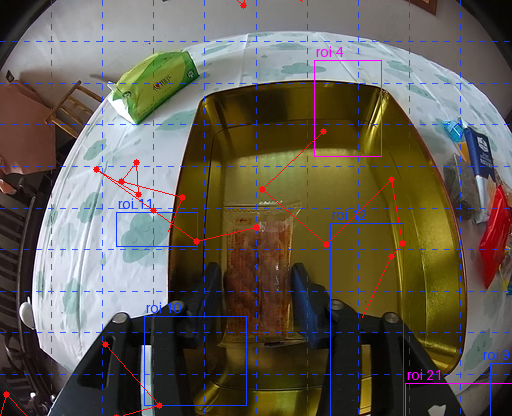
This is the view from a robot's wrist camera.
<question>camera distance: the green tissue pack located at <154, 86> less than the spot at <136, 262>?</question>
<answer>No.</answer>
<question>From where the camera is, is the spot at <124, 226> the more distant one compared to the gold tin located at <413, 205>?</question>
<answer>Yes.</answer>
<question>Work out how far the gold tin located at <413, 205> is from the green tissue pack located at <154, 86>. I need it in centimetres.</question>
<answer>Roughly 33.8cm.</answer>
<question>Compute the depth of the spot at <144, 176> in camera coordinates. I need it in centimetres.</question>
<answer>Roughly 18.7cm.</answer>
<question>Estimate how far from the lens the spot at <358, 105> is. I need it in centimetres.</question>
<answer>Roughly 15.0cm.</answer>
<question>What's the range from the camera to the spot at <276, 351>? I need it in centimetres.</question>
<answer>Roughly 11.0cm.</answer>
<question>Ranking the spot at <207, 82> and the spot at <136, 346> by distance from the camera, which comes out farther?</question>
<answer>The spot at <207, 82>.</answer>
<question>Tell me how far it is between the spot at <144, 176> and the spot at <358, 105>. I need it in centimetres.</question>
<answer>Roughly 23.3cm.</answer>
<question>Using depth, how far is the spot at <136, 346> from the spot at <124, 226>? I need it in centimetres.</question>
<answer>Roughly 14.3cm.</answer>
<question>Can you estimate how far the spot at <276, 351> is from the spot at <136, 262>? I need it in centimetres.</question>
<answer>Roughly 13.8cm.</answer>
